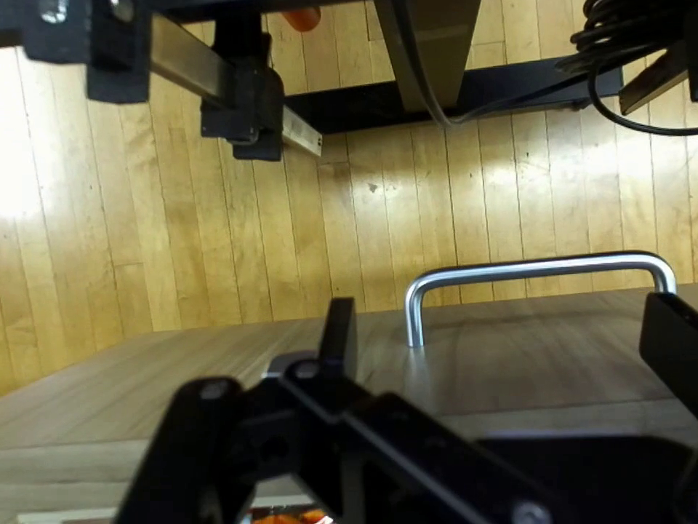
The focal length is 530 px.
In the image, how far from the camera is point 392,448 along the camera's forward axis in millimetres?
86

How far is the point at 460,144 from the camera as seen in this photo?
932mm

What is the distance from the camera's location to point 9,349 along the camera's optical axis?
109.3 cm

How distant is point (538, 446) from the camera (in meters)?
0.093

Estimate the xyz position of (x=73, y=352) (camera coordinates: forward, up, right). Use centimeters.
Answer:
(107.5, -17.4, -52.3)

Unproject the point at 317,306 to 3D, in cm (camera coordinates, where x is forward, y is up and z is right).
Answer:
(99.6, -8.1, -5.7)

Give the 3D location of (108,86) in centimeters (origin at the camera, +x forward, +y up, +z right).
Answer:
(15.0, 4.7, -6.4)

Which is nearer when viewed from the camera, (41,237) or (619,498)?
(619,498)

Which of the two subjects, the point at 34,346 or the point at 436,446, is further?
the point at 34,346

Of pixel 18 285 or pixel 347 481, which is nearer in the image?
pixel 347 481

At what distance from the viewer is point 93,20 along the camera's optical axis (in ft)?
0.428

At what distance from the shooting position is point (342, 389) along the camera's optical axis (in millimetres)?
110

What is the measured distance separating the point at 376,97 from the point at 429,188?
0.183m

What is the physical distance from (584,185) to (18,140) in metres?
1.049

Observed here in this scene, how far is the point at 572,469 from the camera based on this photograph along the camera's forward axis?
86 millimetres

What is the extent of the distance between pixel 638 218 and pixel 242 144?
863 millimetres

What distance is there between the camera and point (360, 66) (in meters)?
0.945

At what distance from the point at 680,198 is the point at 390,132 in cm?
52.1

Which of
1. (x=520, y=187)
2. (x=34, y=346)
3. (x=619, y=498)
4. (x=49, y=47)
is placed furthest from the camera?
(x=34, y=346)

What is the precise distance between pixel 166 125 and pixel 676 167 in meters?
0.920

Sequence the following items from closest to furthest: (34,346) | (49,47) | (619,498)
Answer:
(619,498) → (49,47) → (34,346)

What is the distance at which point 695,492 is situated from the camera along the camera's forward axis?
6.9 cm

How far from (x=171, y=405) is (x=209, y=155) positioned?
3.127 feet
